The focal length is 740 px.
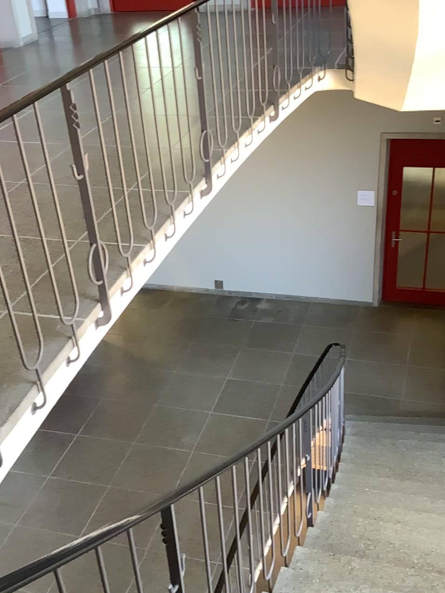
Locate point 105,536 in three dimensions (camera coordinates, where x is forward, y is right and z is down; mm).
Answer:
(1898, -300, 618)

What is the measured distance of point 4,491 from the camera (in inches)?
98.7

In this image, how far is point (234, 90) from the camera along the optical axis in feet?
15.2

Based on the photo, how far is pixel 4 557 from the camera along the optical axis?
2.26 meters

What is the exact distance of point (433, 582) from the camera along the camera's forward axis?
3.68 metres

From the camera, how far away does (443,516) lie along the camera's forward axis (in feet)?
15.1

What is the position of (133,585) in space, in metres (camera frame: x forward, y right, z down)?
(2.07, -0.25, 0.81)

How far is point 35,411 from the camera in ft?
8.75

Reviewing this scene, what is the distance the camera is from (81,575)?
1.80m

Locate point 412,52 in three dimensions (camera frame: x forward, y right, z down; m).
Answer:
(4.14, 1.06, -1.36)

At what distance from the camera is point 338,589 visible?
11.5ft

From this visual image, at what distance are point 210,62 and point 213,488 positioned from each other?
272 centimetres

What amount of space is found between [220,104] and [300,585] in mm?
2775

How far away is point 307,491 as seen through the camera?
13.6 feet
